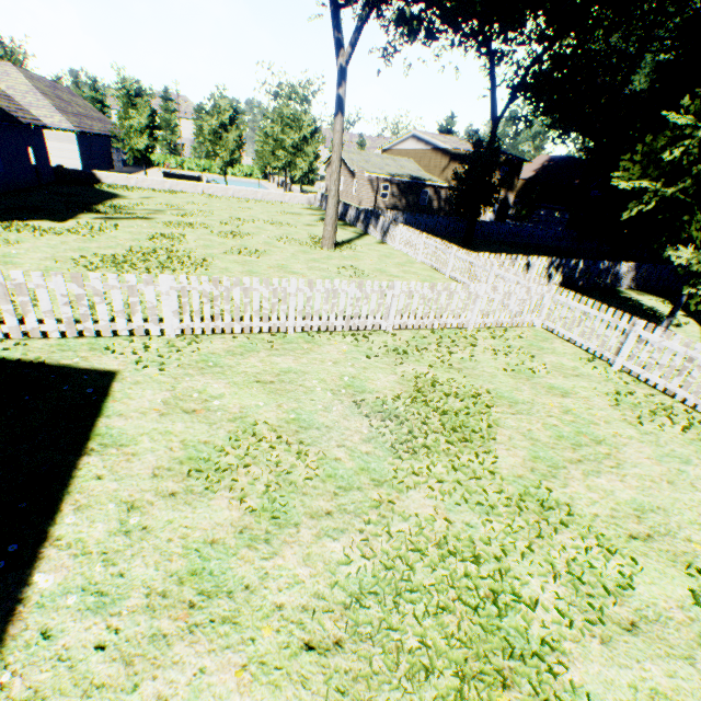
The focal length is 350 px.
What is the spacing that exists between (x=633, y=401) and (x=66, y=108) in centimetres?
4729

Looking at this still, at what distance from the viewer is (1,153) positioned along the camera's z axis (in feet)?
63.2

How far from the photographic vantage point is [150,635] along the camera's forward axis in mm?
2809

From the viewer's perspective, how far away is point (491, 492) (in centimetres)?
459

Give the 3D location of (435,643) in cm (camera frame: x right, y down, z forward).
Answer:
(72, 248, 297)

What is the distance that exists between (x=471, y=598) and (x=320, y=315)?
699 centimetres

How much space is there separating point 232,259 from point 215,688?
41.0 ft

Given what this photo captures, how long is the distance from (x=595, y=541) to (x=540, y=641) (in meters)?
1.60

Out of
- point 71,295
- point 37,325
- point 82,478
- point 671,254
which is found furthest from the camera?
point 671,254

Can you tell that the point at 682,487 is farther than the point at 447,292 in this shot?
No

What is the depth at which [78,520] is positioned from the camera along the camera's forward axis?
140 inches

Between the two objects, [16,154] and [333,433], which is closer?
[333,433]

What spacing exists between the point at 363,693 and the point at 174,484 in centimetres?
278

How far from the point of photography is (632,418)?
262 inches

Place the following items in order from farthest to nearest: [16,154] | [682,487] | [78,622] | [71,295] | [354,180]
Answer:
[354,180] > [16,154] > [71,295] > [682,487] > [78,622]

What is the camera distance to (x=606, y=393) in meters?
7.36

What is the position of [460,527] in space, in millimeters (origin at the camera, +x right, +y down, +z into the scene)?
(1276, 2050, 4062)

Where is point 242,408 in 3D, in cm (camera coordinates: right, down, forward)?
(-169, 90, 548)

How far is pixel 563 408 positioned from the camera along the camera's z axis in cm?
669

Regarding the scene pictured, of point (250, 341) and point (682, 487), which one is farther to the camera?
point (250, 341)

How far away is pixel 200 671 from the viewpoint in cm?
265

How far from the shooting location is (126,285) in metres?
6.49

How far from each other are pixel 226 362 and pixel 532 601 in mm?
5673
